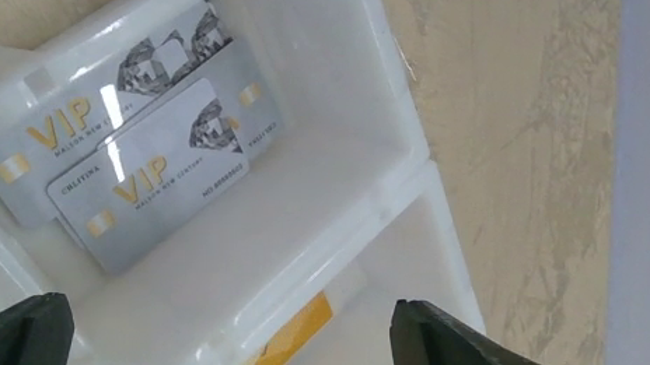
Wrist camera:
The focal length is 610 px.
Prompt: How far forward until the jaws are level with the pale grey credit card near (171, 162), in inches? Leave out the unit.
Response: 4.6

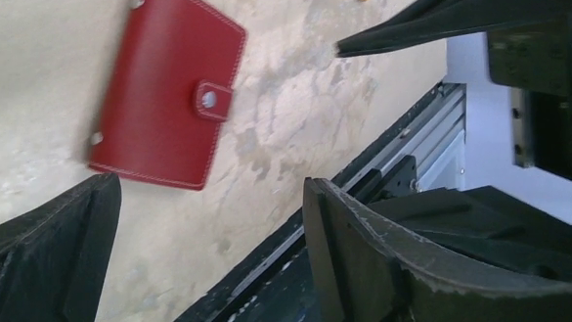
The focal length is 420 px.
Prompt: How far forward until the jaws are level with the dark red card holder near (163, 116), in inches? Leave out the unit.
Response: 2.7

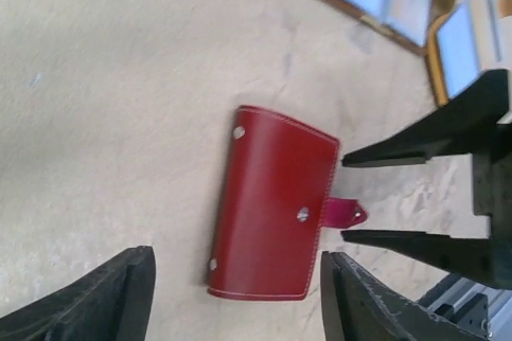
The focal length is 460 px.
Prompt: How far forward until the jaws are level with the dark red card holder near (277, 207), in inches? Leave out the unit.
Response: 3.2

